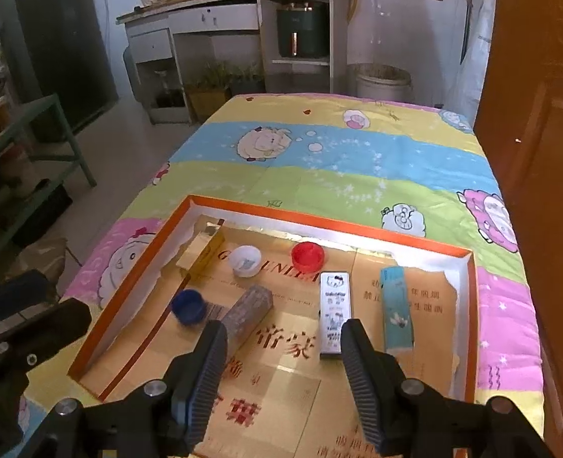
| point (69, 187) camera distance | 144.4 cm |
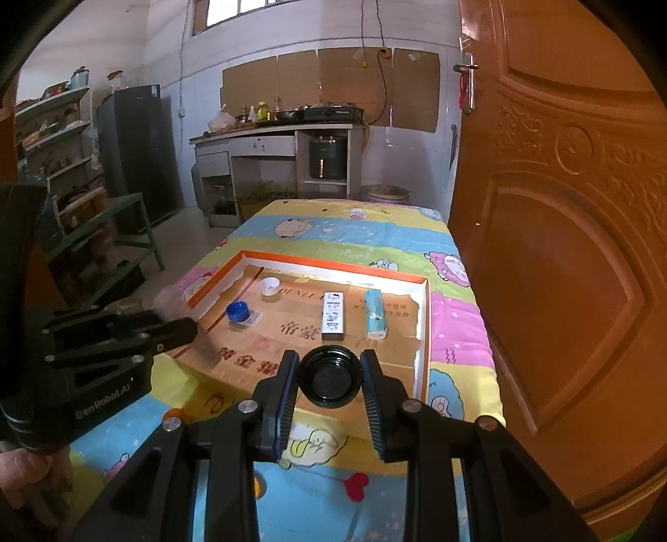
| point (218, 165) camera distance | 153.9 cm |
